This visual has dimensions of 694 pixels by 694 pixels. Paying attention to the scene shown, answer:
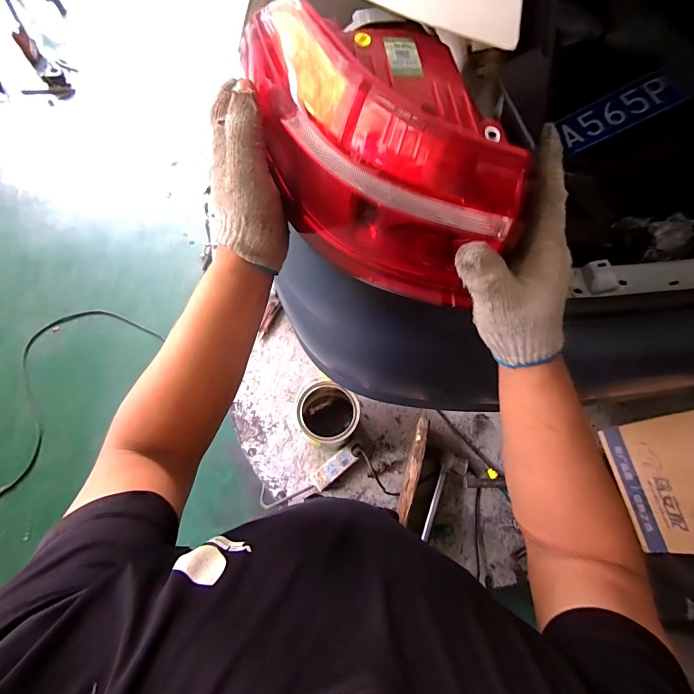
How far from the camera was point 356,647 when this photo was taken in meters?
0.221

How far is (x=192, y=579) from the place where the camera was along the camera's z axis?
0.248 m

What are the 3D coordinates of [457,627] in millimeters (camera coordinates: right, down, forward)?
(74, 189, 249)

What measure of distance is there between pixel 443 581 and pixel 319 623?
0.113m

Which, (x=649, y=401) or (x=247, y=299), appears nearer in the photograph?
(x=247, y=299)

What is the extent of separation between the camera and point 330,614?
0.788 feet

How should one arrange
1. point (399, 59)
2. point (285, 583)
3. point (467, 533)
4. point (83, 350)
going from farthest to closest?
1. point (83, 350)
2. point (467, 533)
3. point (285, 583)
4. point (399, 59)

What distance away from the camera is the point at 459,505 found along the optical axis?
99.3 cm

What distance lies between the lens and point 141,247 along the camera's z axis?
1.908m

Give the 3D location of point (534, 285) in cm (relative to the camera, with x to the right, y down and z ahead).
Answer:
(14.1, -4.6, 27.9)

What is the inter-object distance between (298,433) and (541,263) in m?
0.893

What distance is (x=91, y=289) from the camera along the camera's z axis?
71.32 inches

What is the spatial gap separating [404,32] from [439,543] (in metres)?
1.024

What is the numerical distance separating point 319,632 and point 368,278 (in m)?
0.444

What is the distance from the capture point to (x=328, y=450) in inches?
40.90

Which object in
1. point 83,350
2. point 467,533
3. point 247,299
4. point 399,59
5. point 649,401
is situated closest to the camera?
point 399,59

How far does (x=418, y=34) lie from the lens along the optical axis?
0.761ft

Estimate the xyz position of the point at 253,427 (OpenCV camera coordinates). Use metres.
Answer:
(-0.271, 0.233, 1.069)

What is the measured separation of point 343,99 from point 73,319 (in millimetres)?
1995

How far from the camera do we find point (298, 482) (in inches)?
39.82

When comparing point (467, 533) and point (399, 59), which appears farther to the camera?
point (467, 533)

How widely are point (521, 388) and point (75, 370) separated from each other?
2.029 meters

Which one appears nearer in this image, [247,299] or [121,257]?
[247,299]
